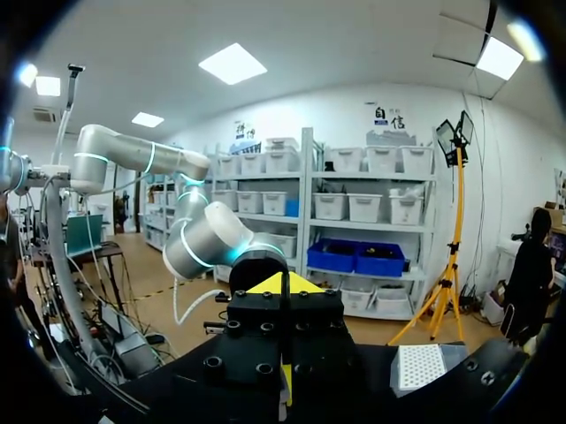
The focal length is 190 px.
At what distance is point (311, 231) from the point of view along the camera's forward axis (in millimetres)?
1746

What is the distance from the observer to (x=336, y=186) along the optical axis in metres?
1.931

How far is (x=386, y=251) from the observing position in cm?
158.9

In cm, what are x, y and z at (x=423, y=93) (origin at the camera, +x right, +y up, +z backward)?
(165.4, 137.4, -148.7)

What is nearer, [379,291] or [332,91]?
[379,291]

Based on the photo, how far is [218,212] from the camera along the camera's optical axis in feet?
1.045

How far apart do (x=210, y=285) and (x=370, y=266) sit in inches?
73.51

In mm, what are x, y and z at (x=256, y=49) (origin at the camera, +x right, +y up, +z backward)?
(-305, 1613, -1387)

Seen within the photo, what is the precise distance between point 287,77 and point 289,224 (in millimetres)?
1851

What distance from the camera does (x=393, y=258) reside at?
1.373 meters

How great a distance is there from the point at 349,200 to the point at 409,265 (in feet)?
2.638

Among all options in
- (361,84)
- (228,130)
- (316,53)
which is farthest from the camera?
(228,130)

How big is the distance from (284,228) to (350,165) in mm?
1105

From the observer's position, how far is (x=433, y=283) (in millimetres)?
1461

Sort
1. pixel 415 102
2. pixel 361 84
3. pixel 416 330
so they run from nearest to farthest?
pixel 416 330 → pixel 415 102 → pixel 361 84

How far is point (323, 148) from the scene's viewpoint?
2.041 metres

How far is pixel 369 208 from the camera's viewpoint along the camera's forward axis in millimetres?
1408

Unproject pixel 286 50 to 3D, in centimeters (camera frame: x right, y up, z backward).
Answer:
(0.2, 159.6, -142.0)

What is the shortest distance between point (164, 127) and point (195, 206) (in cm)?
425.5

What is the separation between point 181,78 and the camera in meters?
1.728

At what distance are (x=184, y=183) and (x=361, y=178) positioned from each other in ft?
4.551

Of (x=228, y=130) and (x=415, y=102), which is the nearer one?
(x=415, y=102)

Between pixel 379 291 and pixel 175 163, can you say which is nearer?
pixel 175 163
